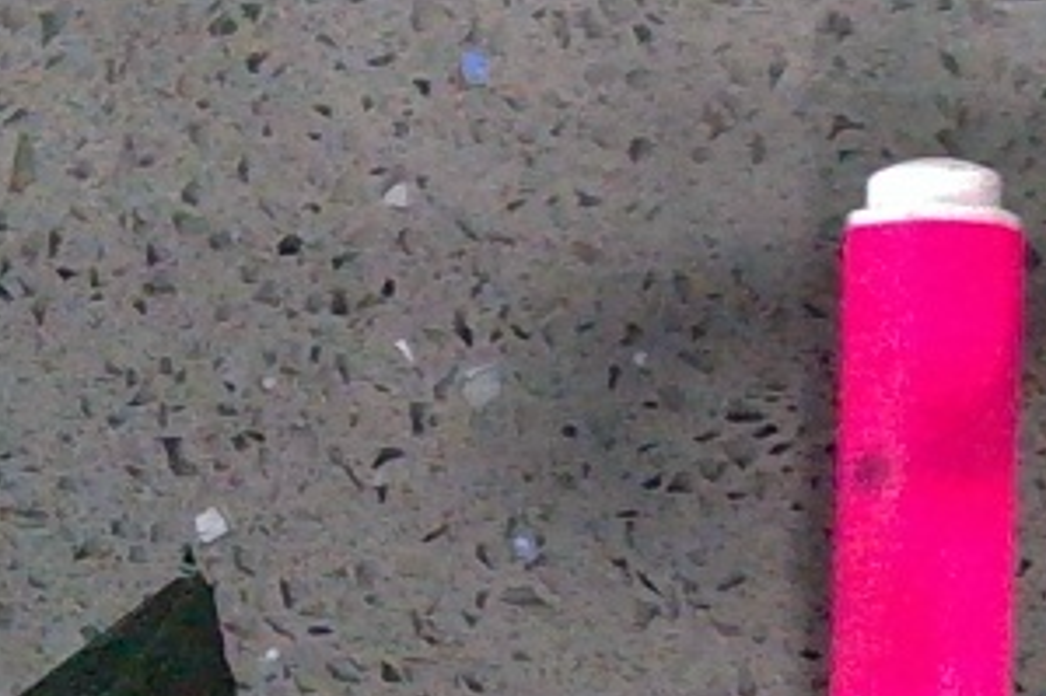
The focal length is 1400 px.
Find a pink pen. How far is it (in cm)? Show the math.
Location: (928, 652)
Opposite edges: (829, 645), (1011, 650)
Apparent size = √((1011 - 829)² + (650 - 645)²) = 182 px
Real size ≈ 1.6 cm
Depth = focal length · real size / apparent size = 1400 · 1.6 / 182 = 12.3 cm
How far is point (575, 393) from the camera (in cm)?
13.3
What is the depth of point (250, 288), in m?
0.14
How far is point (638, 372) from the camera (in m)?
0.13
